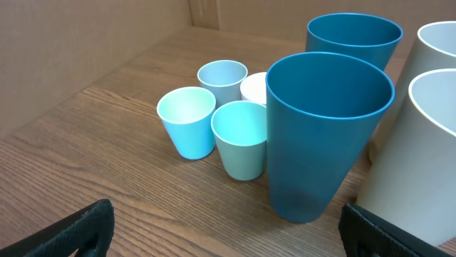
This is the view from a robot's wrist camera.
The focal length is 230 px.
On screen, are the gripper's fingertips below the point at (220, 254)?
Nope.
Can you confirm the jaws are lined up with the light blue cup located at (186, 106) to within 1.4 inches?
nope
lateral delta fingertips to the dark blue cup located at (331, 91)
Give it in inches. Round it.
For the dark blue cup located at (331, 91): 4 inches to the right.
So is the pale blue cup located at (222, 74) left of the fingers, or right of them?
Looks like left.
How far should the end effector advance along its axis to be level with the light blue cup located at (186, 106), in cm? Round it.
25 centimeters more.
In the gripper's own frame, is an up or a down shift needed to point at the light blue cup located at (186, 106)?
In the gripper's frame, pointing straight at the light blue cup located at (186, 106) requires the gripper to move down.
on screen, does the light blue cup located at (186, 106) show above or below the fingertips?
In the shot, the light blue cup located at (186, 106) is above the fingertips.
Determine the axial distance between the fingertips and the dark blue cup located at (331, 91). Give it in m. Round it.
Around 0.14 meters forward.
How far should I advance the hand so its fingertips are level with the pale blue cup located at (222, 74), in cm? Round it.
Close to 32 centimeters.
